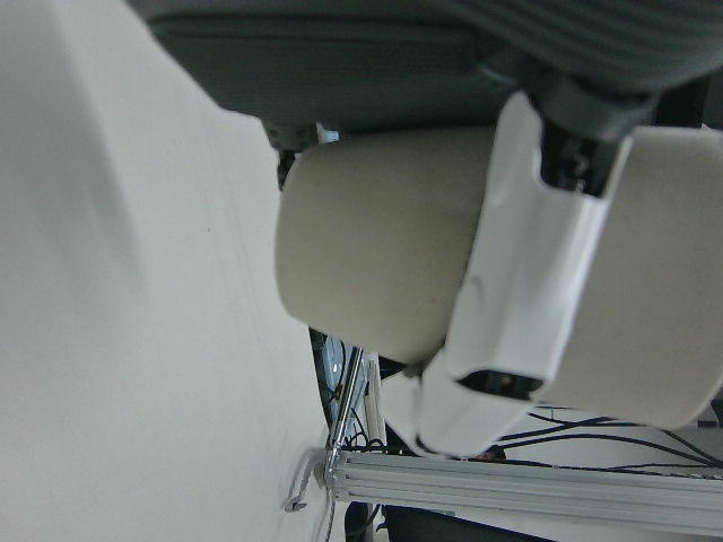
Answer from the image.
Operator: Which is more close to camera, the spot at pixel (x=206, y=221) or the spot at pixel (x=435, y=244)? Tell me briefly.
Robot: The spot at pixel (x=435, y=244), it seems.
Operator: depth of the cup at (x=373, y=250)
Use metres. A rough figure will do. Answer in a sentence.
Robot: I'd estimate 0.10 m.
Operator: When you look at this picture and think about how far things are from the camera, which would you say is nearer, the spot at pixel (x=569, y=60) or the spot at pixel (x=258, y=521)? Tell me briefly.
Robot: The spot at pixel (x=569, y=60).
